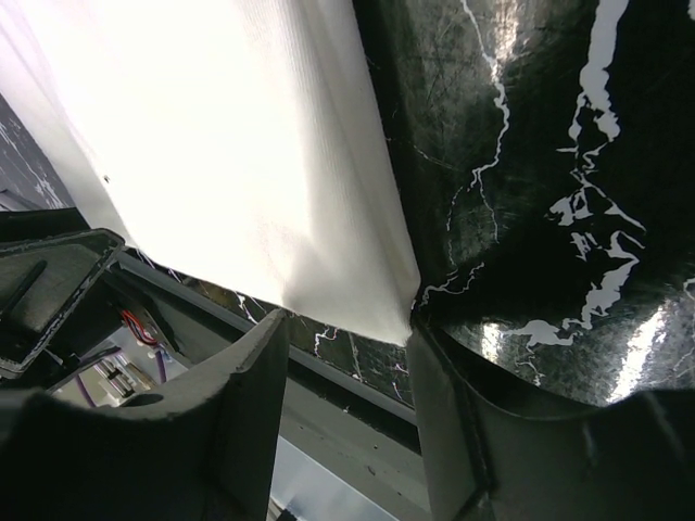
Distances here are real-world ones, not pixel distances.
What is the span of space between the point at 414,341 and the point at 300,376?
151mm

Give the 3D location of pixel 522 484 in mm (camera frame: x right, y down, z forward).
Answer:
(23, 30, 57)

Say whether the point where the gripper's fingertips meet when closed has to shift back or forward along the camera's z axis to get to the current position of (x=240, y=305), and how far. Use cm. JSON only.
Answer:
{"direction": "forward", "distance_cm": 9.8}

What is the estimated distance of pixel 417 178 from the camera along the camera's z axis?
0.366 ft

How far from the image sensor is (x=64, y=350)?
391mm

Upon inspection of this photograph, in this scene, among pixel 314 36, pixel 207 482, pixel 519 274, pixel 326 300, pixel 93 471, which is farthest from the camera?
pixel 326 300

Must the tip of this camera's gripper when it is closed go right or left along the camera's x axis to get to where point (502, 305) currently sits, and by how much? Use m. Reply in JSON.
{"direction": "right", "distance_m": 0.044}

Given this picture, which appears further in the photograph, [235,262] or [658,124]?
[235,262]

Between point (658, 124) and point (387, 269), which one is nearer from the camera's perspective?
point (658, 124)

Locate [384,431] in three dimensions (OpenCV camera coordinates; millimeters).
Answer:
(18, 91, 231)

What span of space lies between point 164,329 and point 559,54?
38.8 centimetres

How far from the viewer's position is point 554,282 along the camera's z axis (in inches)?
4.12

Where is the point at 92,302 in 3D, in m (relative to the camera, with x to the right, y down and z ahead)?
(-0.249, 0.036, 0.405)

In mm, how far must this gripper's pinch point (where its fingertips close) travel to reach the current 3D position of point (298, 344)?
89

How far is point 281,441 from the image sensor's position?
0.39 m

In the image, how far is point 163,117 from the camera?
14.2 cm

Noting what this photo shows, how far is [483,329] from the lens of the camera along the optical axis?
0.13 m

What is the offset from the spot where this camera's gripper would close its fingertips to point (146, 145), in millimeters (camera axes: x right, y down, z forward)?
(-76, -65, 11)

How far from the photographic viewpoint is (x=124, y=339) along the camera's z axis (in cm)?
62.6

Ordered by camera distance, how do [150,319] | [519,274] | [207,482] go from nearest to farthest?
[207,482], [519,274], [150,319]

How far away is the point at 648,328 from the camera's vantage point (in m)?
0.10

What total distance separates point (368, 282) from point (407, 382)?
76 millimetres

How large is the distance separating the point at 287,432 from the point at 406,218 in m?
0.29

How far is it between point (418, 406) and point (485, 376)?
4.3 cm

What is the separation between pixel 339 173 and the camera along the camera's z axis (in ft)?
0.34

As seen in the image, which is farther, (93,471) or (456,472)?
(456,472)

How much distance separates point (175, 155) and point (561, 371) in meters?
0.14
